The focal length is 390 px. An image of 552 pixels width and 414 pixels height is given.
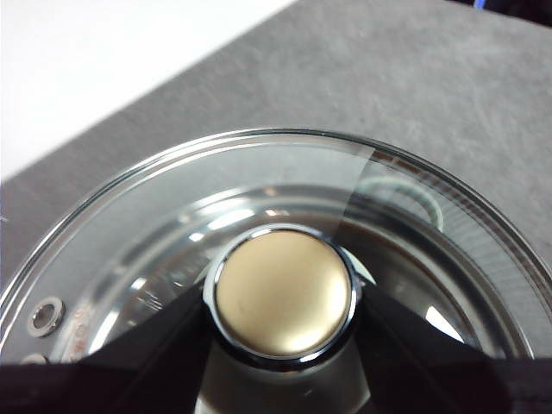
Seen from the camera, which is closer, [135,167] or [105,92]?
[135,167]

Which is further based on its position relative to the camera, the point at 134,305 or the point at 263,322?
the point at 134,305

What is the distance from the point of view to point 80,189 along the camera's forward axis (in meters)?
0.457

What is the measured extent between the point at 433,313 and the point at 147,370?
0.119 metres

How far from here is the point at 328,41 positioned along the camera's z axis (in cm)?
63.5

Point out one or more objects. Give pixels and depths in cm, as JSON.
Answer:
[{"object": "lid", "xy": [172, 207], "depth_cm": 19.7}]

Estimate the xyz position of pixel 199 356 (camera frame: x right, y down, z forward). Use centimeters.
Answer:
(-2.3, 4.1, 10.7)

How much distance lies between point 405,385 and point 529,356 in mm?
86

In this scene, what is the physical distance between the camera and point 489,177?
44.2cm

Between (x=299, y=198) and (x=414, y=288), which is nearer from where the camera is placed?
(x=414, y=288)

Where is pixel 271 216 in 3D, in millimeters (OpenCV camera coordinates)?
(-6, 5, 197)

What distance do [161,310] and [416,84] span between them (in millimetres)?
541

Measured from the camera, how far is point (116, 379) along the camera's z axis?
0.066 meters

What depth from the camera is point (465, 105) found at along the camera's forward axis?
0.521 m

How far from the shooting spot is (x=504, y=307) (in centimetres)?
15.2

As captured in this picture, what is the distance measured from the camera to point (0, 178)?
0.469 meters

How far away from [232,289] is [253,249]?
0.013m

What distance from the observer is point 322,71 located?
1.918 feet
